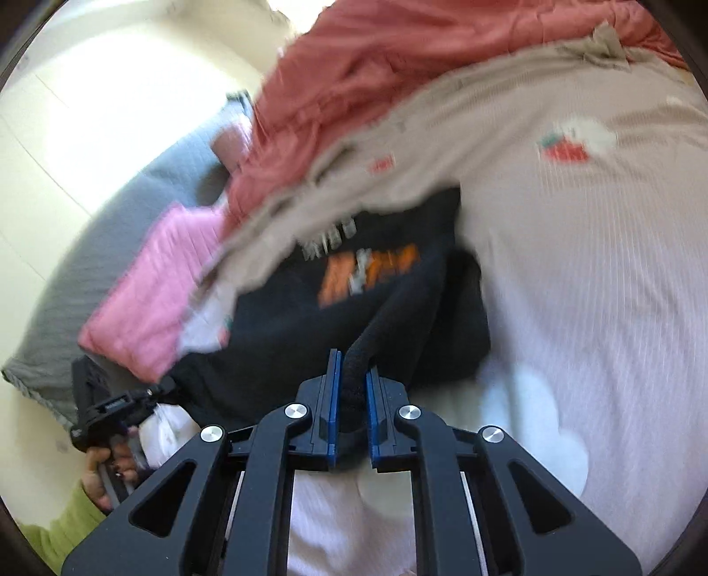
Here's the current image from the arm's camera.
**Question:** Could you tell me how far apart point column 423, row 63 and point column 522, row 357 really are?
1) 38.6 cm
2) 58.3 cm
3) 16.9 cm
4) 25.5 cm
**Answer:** 2

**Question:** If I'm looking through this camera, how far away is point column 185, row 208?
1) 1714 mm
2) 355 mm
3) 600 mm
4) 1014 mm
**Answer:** 4

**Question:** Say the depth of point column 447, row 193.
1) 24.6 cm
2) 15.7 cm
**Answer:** 1

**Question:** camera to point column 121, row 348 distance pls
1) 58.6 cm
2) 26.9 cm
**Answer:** 1

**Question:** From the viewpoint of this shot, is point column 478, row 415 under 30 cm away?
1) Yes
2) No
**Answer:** 1

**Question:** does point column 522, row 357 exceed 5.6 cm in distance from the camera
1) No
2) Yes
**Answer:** 2

